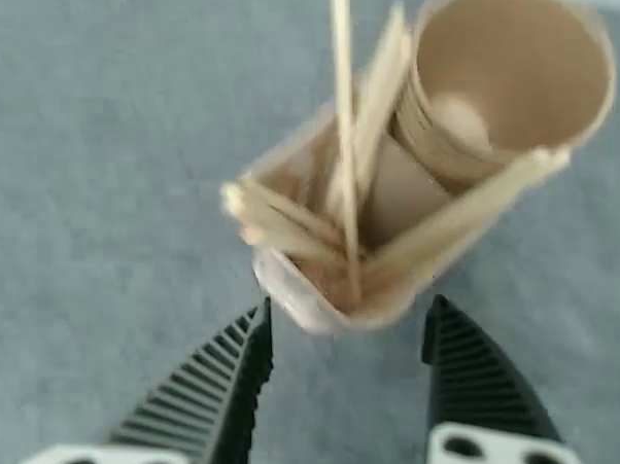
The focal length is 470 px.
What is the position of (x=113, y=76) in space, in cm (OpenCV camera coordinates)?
(-12.5, -9.9, 29.7)

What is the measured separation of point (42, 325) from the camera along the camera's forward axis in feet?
0.891

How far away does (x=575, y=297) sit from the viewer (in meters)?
0.329

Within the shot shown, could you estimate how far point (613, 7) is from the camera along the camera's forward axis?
0.364 metres

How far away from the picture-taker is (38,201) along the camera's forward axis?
280 mm

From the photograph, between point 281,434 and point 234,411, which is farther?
point 281,434

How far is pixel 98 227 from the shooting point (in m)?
0.282

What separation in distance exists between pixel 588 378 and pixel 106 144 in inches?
13.96

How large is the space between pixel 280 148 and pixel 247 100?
39 mm

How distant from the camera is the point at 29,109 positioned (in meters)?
0.287

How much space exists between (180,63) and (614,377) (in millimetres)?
364

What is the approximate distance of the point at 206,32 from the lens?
310 mm

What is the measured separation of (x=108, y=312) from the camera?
0.277 meters

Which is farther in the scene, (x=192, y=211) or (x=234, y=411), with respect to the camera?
(x=192, y=211)

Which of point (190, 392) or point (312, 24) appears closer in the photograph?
point (190, 392)

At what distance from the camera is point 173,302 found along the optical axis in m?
0.283

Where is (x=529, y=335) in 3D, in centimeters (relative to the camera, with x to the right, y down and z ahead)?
(14.8, 7.0, 32.1)

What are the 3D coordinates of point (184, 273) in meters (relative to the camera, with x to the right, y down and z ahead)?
(-0.076, 0.025, 0.286)

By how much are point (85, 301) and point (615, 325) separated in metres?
0.351

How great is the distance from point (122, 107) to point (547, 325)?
12.43 inches

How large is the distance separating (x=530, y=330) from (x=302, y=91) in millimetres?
224
